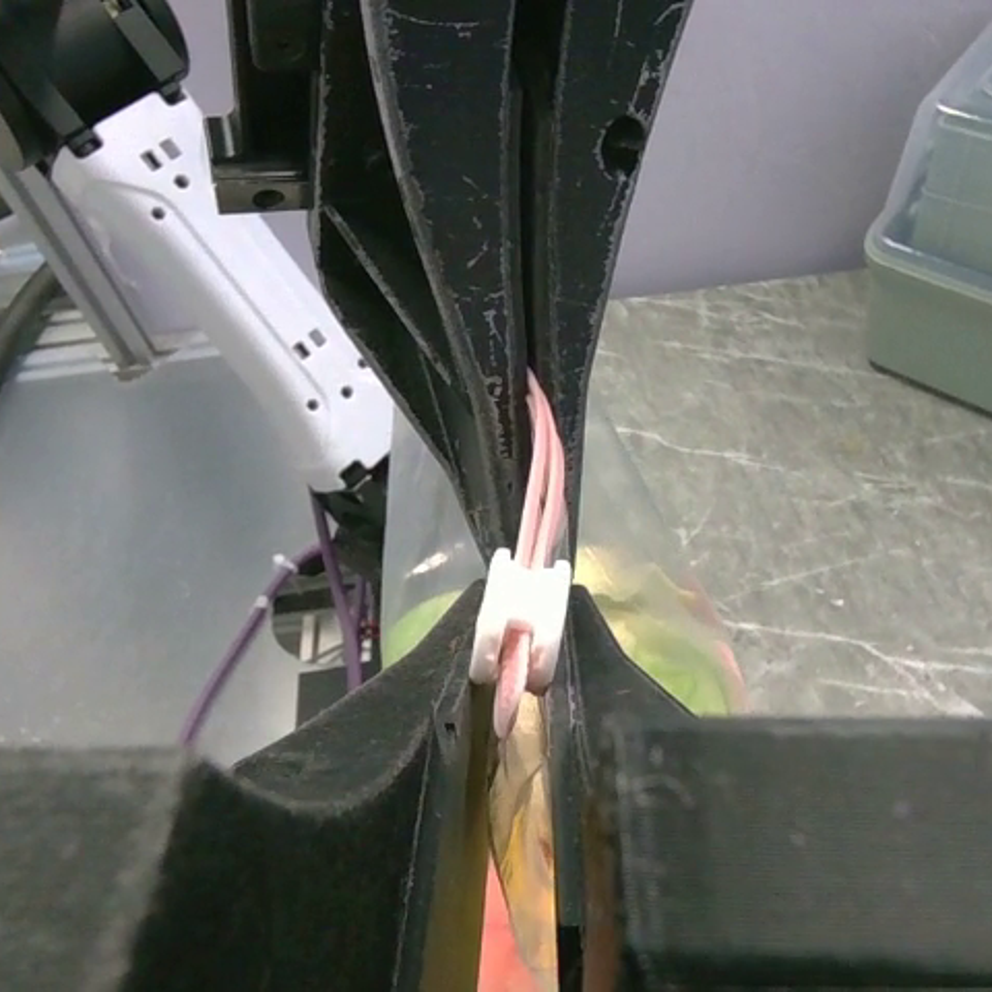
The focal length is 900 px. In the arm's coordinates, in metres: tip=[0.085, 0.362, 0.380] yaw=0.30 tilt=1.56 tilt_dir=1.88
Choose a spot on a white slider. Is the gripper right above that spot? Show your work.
White slider: at (521, 614)
Spot straight below the gripper: below the image
Offset right in the image ≈ 0.003 m
Offset up in the image ≈ -0.014 m (measured in the arm's xy plane; from this camera angle, the point appears above the landing spot)
Image right, in the arm's axes = (cos(yaw), sin(yaw)) = (cos(0.30), sin(0.30)) = (0.955, 0.296)
Image up, in the arm's axes = (-sin(yaw), cos(yaw)) = (-0.296, 0.955)
Move = offset right · image right + offset up · image up = 0.003 · (0.955, 0.296) + (-0.014) · (-0.296, 0.955) = (0.007, -0.012) m
Target = tip + move = (0.085, 0.362) + (0.007, -0.012) = (0.092, 0.350) m
Distance to move = √(0.007² + (-0.012)²) = 0.014 m
Lined up (within 0.02 m)? 0.014 < 0.02, so yes
